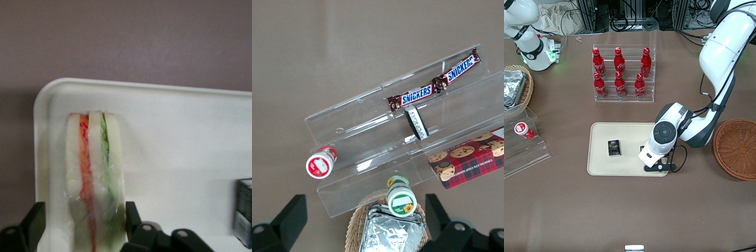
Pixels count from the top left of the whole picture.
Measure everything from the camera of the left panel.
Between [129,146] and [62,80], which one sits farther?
[129,146]

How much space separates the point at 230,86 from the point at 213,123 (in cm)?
4.3

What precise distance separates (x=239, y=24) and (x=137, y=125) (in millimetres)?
142

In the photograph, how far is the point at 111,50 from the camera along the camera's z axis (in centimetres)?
20.2

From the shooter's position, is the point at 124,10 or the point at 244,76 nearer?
the point at 124,10

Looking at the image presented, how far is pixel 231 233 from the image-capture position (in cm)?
25.2

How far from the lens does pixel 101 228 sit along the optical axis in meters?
0.143

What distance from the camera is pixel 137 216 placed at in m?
0.130

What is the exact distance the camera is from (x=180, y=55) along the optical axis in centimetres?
21.0

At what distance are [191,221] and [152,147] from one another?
0.346ft

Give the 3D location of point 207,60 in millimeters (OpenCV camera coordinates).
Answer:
(83, -67, 214)

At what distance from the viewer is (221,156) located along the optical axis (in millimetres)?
233

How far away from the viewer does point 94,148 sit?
6.43 inches

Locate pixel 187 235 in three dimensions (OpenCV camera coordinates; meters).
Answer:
(0.031, 0.055, 0.104)

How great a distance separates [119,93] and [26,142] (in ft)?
0.369

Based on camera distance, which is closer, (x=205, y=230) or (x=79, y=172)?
(x=79, y=172)

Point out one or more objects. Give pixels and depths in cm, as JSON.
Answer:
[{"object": "sandwich", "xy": [93, 168], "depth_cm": 15.5}, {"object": "cream tray", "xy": [179, 136], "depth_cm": 22.4}]

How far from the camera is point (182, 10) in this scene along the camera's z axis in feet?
0.663
